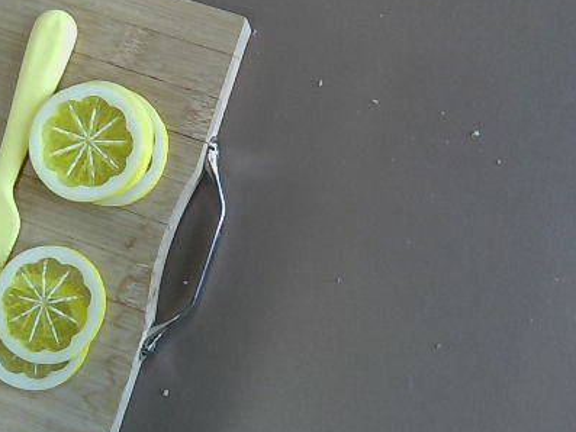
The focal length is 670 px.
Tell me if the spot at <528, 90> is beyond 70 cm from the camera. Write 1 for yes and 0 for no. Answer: 0
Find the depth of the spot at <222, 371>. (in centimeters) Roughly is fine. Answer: Close to 34 cm.
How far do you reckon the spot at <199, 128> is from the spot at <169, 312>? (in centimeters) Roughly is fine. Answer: About 10 cm.
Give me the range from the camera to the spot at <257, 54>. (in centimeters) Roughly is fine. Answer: That's 35 cm.
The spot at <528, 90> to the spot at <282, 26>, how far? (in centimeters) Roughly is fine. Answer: Estimated: 13 cm.
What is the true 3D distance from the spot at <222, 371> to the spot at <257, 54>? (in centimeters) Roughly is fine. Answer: Just about 16 cm.
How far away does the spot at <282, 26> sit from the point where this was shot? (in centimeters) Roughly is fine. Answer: Approximately 35 cm.
